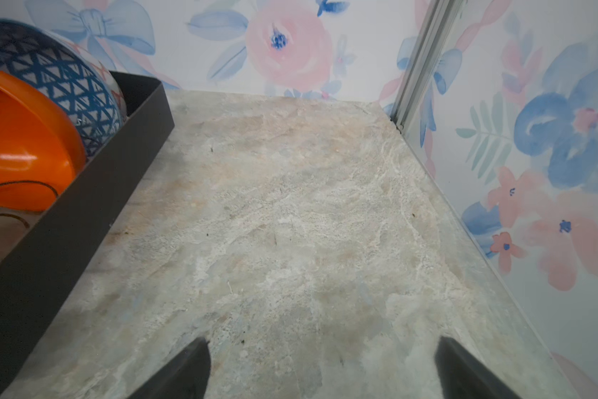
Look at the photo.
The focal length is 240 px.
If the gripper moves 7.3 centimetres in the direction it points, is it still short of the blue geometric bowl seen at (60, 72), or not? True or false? True.
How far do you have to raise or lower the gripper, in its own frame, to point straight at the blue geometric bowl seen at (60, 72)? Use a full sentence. The gripper's vertical error to the blue geometric bowl seen at (60, 72), expressed in its own frame, is 9.8 centimetres up.
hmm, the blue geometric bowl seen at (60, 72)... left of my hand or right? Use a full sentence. With respect to the fingers, the blue geometric bowl seen at (60, 72) is located on the left.
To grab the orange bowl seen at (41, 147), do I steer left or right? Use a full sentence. In the photo, the orange bowl seen at (41, 147) is found to the left of the gripper.
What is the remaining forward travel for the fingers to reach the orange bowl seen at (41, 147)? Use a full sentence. The remaining forward travel before the fingers are even with the orange bowl seen at (41, 147) is 15.0 centimetres.
